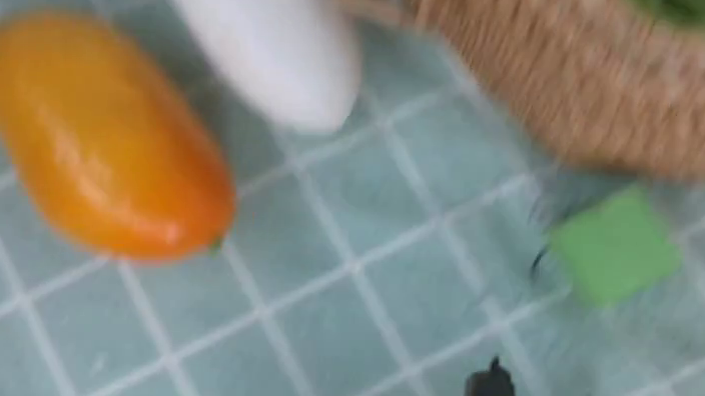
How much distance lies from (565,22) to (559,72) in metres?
0.03

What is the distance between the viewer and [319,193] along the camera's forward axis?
364 mm

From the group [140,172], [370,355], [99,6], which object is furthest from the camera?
[99,6]

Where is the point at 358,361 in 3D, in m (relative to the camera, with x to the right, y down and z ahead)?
(0.002, 0.063, 0.349)

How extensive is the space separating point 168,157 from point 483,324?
5.23 inches

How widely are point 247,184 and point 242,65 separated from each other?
1.91 inches

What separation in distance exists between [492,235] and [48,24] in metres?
0.18

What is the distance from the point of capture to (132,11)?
38.6cm

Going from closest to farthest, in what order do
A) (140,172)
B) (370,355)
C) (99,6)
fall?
(140,172)
(370,355)
(99,6)

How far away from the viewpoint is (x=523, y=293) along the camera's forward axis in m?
0.35

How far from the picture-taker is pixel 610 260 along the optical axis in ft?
1.03

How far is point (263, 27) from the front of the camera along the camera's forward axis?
13.30 inches

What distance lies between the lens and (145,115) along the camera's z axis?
32.0 cm

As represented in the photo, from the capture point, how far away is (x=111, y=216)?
0.32 metres

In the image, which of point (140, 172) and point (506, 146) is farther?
point (506, 146)

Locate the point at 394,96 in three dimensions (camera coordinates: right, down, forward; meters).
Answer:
(0.017, -0.041, 0.370)

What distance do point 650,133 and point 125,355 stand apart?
212 mm

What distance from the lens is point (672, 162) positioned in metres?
0.32

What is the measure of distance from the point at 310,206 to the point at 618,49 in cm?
15.1

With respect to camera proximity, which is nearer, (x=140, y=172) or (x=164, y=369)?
(x=140, y=172)

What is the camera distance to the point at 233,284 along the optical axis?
359 mm

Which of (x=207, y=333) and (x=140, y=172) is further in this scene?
(x=207, y=333)

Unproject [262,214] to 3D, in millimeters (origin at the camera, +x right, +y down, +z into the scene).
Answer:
(-35, 7, 364)
